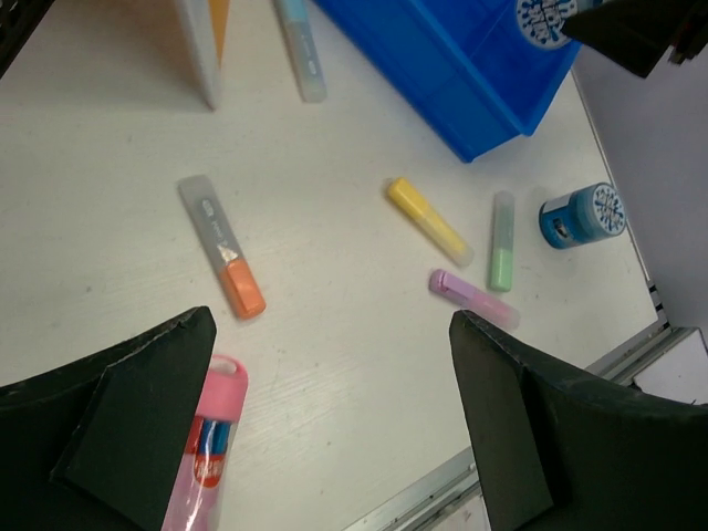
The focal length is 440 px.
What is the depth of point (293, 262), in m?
0.376
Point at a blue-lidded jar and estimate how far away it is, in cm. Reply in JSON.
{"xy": [586, 216], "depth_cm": 48.0}
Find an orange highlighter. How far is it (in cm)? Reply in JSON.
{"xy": [225, 253], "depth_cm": 33.6}
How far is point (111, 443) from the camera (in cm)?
8.8
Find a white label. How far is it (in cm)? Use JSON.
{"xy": [551, 205], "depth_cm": 52.4}
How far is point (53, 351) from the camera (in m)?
0.286
